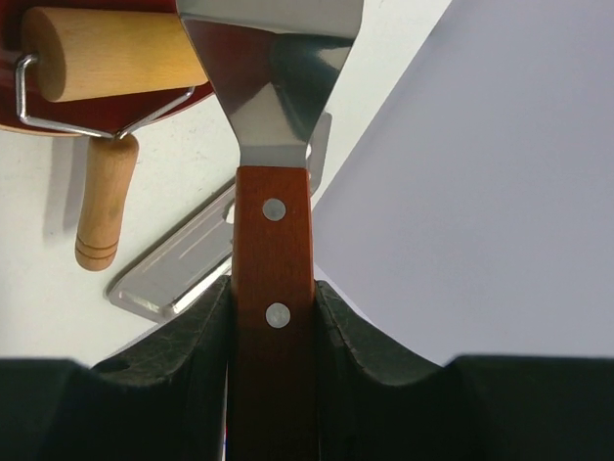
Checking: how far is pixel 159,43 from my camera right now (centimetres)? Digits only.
21.0
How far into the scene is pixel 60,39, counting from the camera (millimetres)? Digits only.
169
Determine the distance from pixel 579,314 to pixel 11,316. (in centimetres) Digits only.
74.5
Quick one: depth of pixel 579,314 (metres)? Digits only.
0.669
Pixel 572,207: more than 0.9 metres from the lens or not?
no
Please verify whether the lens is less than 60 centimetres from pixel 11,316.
yes
